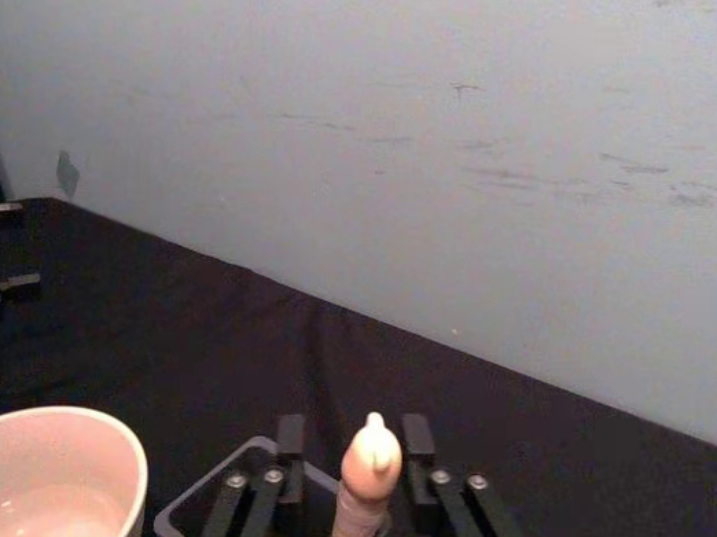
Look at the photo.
Operator: Which lies at a shorter distance from the camera: the surface at (x=217, y=77) or the surface at (x=694, y=175)? Tell me briefly.
Robot: The surface at (x=694, y=175) is closer.
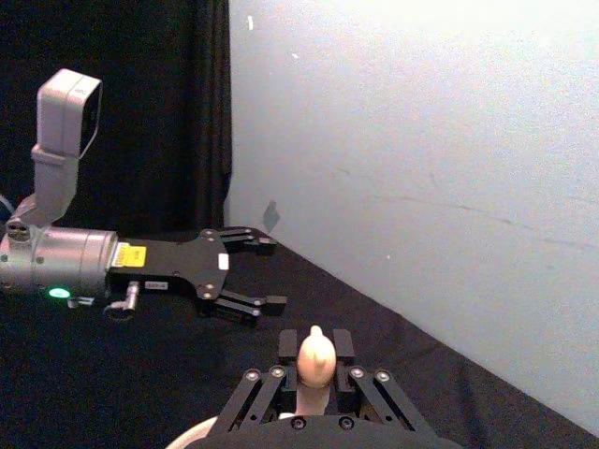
Operator: Which lies at a shorter distance from the camera: the surface at (x=60, y=50) or the surface at (x=464, y=326)? Tell me briefly.
Robot: The surface at (x=464, y=326) is closer.
